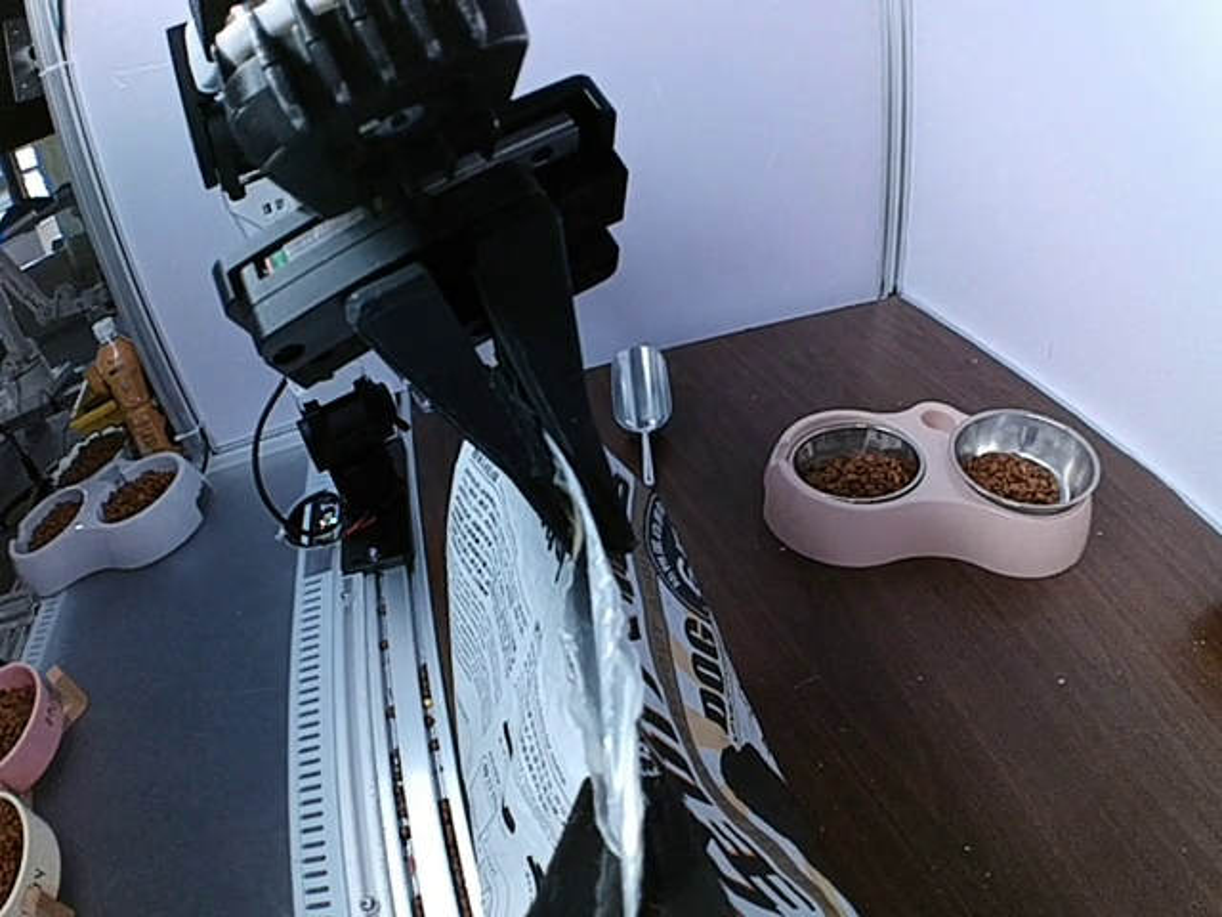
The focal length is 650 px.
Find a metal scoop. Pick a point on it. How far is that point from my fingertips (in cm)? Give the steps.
Where the fingertips would meet: at (630, 801), depth ~ 9.2 cm
Metal scoop: at (638, 371), depth ~ 66.0 cm
Ahead = object depth - fingertip depth = 66.0 - 9.2 = 56.8 cm
Right of the fingertips ~ 1.8 cm
Down from the fingertips ~ -13.9 cm
Distance = sqrt(ahead**2 + right**2 + down**2) = sqrt(56.8**2 + 1.8**2 + (-13.9)**2) = 58.5 cm
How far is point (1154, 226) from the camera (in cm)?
46.9
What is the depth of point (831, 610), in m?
0.466
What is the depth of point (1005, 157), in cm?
63.4
